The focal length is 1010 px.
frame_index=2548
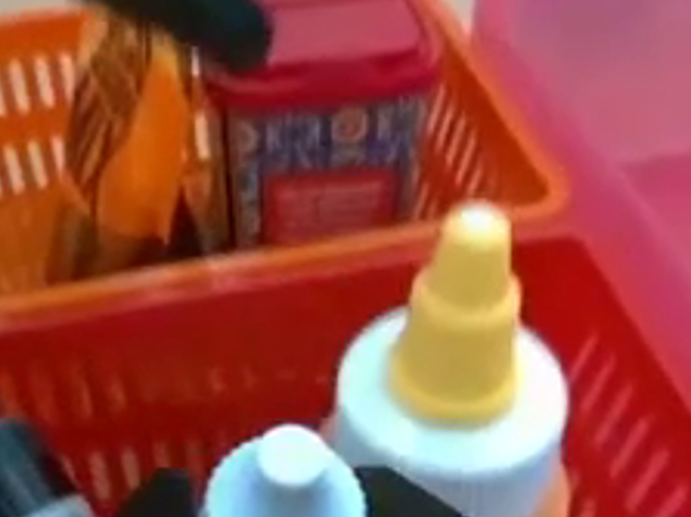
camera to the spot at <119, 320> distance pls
The spot at <119, 320> sits about 183 millimeters away.
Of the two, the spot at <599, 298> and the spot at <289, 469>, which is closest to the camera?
Going with the spot at <289, 469>.
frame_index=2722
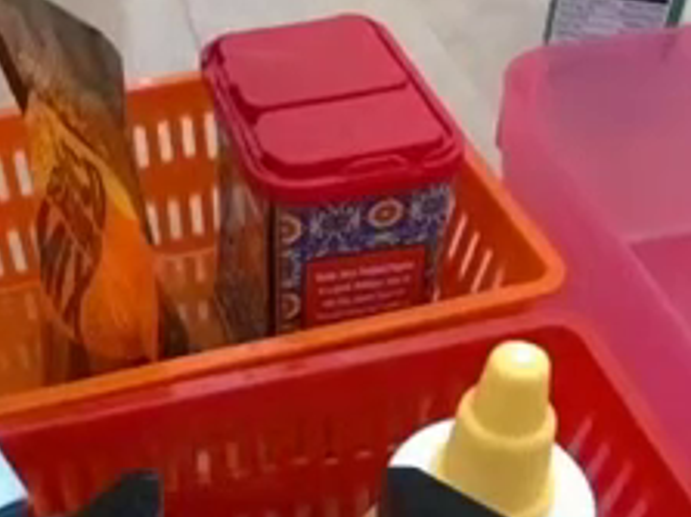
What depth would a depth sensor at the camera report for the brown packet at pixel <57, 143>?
Around 198 millimeters.
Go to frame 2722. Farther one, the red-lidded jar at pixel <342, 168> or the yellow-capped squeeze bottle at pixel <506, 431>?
That's the red-lidded jar.
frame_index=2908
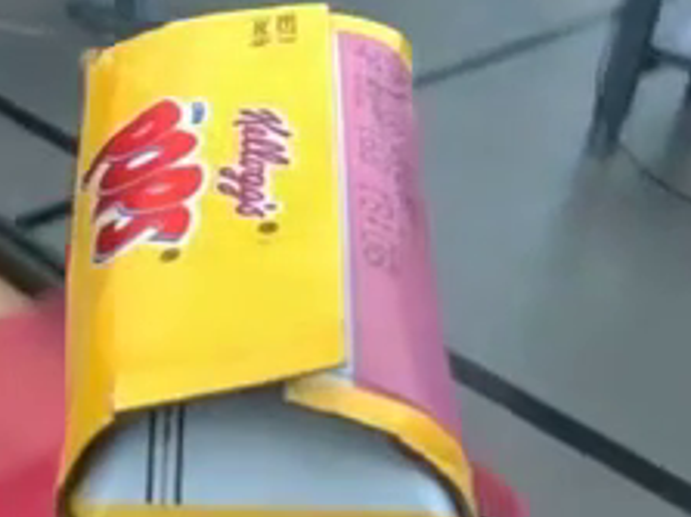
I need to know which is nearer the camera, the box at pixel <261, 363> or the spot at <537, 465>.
The box at pixel <261, 363> sits closer.
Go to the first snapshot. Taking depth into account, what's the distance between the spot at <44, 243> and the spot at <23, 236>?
That's roughly 8 millimeters.
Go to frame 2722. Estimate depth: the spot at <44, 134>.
Its depth is about 200 millimeters.
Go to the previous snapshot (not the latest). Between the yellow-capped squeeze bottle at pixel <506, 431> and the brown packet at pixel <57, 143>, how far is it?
I'd say 116 millimeters.
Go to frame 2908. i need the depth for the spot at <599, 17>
Looks like 3516 millimeters.
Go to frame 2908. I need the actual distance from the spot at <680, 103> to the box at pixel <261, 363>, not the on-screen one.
Around 3095 millimeters, point to point.
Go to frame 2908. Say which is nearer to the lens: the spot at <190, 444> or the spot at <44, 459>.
That would be the spot at <190, 444>.
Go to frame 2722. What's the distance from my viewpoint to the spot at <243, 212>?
It's about 231 millimeters away.
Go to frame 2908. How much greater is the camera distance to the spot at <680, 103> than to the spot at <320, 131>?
The spot at <680, 103> is 2909 millimeters farther back.
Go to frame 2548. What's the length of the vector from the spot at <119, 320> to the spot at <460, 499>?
Around 91 millimeters.
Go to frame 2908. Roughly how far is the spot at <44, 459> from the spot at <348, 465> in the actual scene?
Roughly 328 millimeters.
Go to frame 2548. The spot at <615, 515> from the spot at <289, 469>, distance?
About 118 millimeters apart.
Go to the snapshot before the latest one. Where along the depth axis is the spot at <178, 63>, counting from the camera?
About 405 millimeters.
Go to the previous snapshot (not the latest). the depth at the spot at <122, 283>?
The depth is 208 millimeters.
